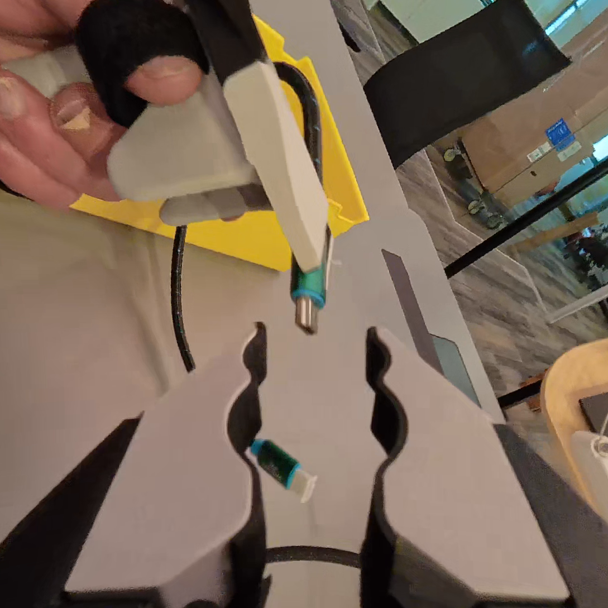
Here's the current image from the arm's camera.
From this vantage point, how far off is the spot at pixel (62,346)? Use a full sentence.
Measured from the camera, the spot at pixel (62,346) is 27.1 centimeters away.
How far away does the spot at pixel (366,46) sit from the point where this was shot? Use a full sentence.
The photo places the spot at pixel (366,46) at a depth of 425.1 centimeters.
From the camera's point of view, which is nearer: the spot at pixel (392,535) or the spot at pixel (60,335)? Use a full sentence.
Of the spot at pixel (392,535) and the spot at pixel (60,335), nearest the camera position is the spot at pixel (392,535).
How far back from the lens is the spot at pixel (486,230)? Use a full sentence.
The photo places the spot at pixel (486,230) at a depth of 398.8 centimeters.
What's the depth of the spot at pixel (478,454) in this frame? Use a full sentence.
Looking through the camera, the spot at pixel (478,454) is about 8.2 centimeters away.
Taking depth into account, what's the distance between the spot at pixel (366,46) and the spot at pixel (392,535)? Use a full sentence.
As the crow flies, the spot at pixel (366,46) to the spot at pixel (392,535) is 474.3 centimeters.
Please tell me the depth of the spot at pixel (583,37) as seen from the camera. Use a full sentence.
From where the picture was taken, the spot at pixel (583,37) is about 346.0 centimeters away.
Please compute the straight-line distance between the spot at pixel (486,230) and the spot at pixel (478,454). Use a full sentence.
The Euclidean distance from the spot at pixel (486,230) to the spot at pixel (478,454) measures 424.7 centimeters.
